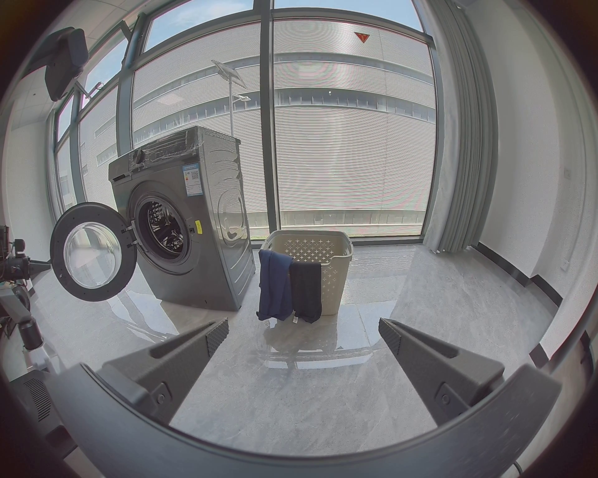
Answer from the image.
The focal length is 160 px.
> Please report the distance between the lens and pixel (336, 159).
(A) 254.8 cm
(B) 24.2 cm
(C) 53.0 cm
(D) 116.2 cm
(D) 116.2 cm
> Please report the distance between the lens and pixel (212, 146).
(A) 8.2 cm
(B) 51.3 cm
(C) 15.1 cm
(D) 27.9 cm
(B) 51.3 cm
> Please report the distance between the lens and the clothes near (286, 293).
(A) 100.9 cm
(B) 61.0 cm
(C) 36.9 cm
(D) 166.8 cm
(B) 61.0 cm
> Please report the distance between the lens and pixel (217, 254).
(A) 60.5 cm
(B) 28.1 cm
(A) 60.5 cm
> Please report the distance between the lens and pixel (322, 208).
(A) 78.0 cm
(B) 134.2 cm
(B) 134.2 cm
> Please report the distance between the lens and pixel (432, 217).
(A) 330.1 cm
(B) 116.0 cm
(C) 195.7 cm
(B) 116.0 cm
